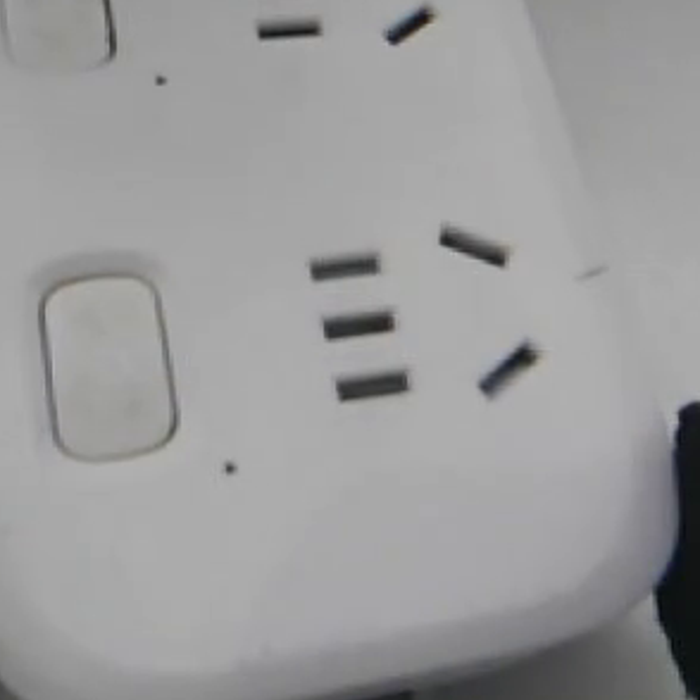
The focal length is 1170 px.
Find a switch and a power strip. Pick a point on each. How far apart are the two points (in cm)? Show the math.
Switch: at (105, 336), depth ≈ 11.1 cm
Power strip: at (301, 429), depth ≈ 11.0 cm
Gap across the image ≈ 2.0 cm
Depth gap = 11.1 − 11.0 = 0.1 cm
Total distance = √(gap across the image² + depth gap²) = √(2.0² + 0.1²) = 2.0 cm
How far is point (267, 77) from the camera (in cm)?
12.7
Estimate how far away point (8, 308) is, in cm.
11.1
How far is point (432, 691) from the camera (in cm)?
13.2
